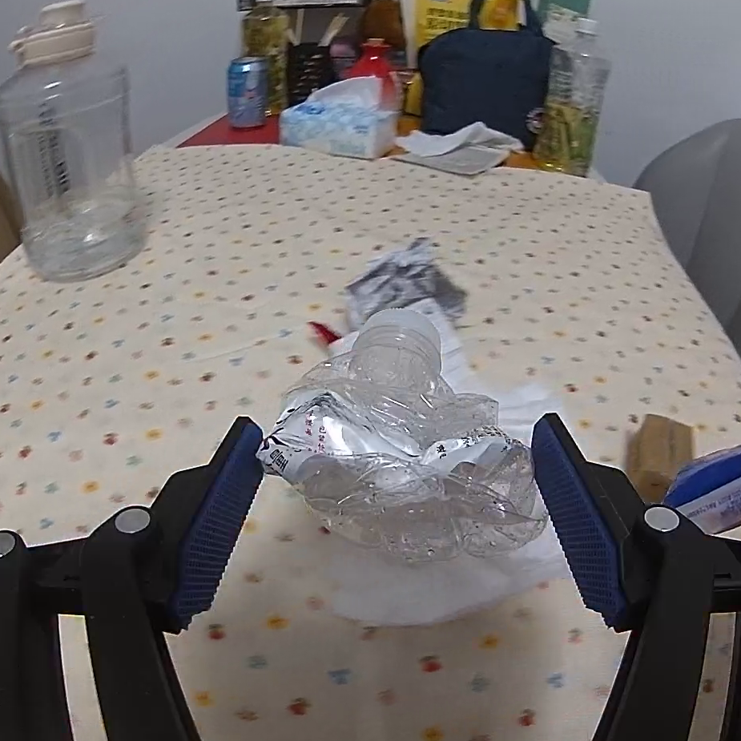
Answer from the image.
To drag the navy bag at pixel (487, 85) toward the centre of the photo, which way should it be pulled, right or left? -> Left
Was the camera aimed too far left to have the navy bag at pixel (487, 85) centred? -> Yes
